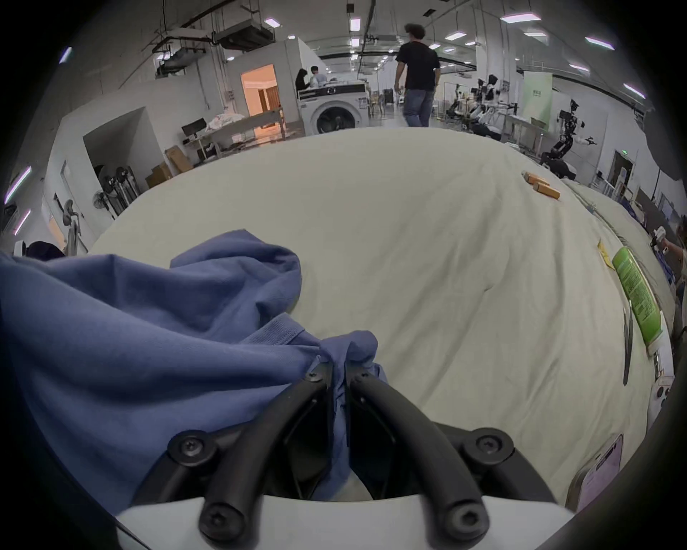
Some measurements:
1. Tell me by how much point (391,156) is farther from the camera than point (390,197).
4.8 inches
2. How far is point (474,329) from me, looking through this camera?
4.9 inches
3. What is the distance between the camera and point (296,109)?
186.3 inches
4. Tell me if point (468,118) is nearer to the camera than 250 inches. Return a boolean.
true
